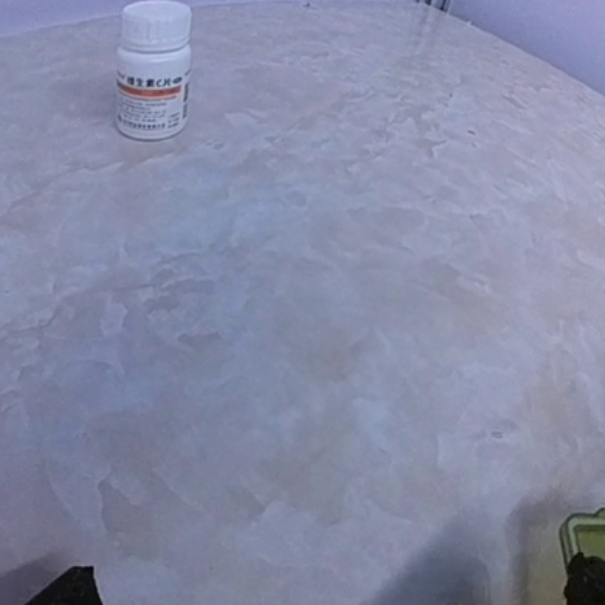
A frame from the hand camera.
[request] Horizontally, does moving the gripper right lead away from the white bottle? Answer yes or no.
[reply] yes
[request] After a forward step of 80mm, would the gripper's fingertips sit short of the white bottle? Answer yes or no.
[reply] yes
